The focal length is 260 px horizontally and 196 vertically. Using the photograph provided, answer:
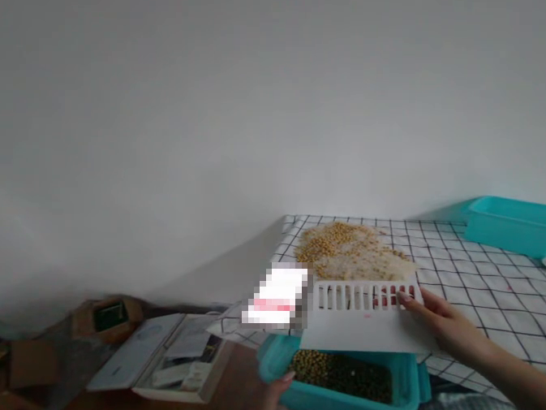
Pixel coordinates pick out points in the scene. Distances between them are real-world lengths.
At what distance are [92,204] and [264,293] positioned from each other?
3.190ft

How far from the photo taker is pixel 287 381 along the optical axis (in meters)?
0.264

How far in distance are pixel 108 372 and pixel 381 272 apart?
43.67 inches

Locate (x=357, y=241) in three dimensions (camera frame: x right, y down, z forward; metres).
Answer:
(0.181, 0.105, 0.519)

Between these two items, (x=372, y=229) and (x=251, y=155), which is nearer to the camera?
(x=372, y=229)

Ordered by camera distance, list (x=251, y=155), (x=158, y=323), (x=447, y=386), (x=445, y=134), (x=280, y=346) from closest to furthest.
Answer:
(x=280, y=346), (x=447, y=386), (x=445, y=134), (x=251, y=155), (x=158, y=323)

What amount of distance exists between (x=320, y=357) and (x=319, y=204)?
1.670 feet

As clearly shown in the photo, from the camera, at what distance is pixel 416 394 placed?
235 millimetres

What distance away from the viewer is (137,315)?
3.916 feet

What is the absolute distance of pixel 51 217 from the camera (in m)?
1.180

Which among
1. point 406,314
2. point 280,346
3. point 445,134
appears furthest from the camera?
point 445,134

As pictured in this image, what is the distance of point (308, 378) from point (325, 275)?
0.206 meters

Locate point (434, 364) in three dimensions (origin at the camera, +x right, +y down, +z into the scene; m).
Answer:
(0.279, 0.367, 0.366)

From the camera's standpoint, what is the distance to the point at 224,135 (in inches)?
33.60

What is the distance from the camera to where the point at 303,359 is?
38.2 cm

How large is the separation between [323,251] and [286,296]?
14.5 cm

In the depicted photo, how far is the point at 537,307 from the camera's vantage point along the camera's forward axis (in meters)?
0.308

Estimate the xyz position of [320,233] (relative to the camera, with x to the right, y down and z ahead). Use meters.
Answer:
(0.114, 0.090, 0.583)

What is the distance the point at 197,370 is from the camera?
84.5 cm

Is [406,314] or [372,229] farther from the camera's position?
[372,229]

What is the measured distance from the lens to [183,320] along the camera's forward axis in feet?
3.524

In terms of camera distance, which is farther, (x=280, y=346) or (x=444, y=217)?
(x=444, y=217)

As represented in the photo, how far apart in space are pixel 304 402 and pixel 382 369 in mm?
134
